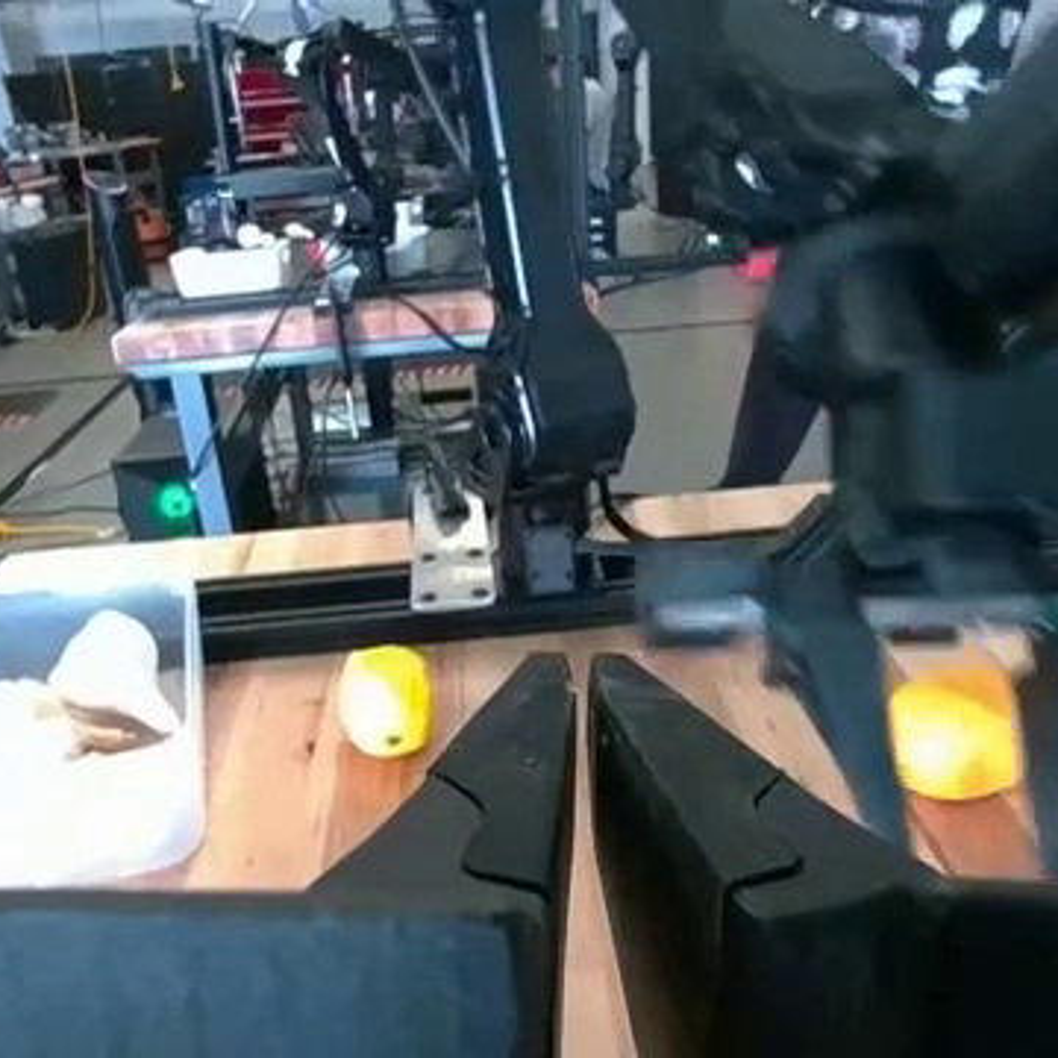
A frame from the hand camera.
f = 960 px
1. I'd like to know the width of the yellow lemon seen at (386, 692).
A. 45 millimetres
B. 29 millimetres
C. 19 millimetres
A
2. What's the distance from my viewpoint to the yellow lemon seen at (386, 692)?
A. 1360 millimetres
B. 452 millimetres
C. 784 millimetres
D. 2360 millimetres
B
